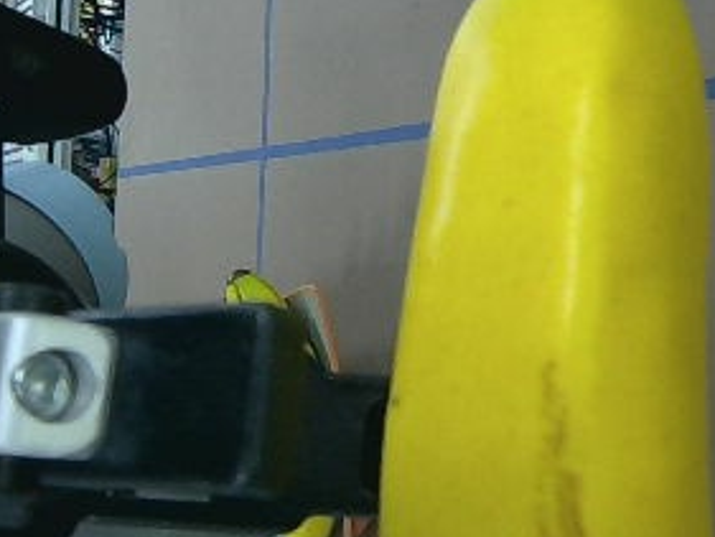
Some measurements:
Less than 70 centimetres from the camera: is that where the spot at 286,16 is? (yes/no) No
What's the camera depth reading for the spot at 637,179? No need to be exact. 15 centimetres
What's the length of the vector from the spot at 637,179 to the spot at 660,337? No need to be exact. 2 centimetres
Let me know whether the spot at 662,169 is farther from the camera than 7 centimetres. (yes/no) Yes
